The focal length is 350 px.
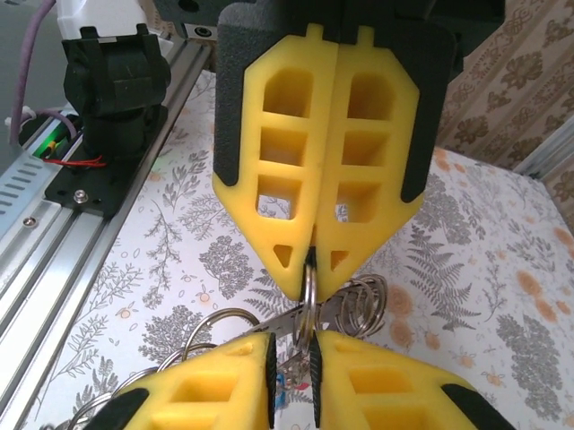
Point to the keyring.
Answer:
[308, 300]

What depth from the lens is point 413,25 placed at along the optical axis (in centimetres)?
7.7

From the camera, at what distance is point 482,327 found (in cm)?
42.8

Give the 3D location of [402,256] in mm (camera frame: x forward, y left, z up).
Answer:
(461, -148, -55)

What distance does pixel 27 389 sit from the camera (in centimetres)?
26.0

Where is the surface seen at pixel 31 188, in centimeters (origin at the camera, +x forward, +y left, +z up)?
(36.1, 26.9, 2.7)

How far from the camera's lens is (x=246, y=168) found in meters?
0.08

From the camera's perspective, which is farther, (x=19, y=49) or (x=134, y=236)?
(x=19, y=49)

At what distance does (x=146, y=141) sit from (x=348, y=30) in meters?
0.40

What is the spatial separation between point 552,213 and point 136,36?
733 mm

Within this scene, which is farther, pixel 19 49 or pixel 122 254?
pixel 19 49

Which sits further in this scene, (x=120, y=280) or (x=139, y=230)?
(x=139, y=230)

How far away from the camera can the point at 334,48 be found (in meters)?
0.08

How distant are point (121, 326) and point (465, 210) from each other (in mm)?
521

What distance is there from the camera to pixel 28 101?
0.43m

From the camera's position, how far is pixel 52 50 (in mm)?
507

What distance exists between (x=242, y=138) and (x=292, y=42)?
0.02 meters

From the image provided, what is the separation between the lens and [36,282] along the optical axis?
307 millimetres
